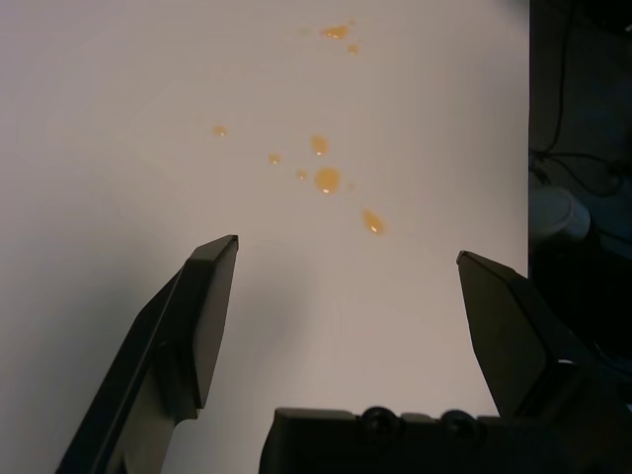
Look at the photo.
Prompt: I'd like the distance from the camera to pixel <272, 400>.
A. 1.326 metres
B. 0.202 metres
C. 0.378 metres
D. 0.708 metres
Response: B.

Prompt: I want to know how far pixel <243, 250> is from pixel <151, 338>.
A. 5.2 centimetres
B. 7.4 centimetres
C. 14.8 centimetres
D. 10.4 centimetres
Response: C.

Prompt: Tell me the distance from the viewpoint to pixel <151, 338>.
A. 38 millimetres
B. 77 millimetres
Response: B.

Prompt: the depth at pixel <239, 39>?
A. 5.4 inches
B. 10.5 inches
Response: B.

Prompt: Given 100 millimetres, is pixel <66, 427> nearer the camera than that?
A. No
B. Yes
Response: A.

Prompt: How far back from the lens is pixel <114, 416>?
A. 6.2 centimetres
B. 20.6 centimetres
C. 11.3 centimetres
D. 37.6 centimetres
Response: A.

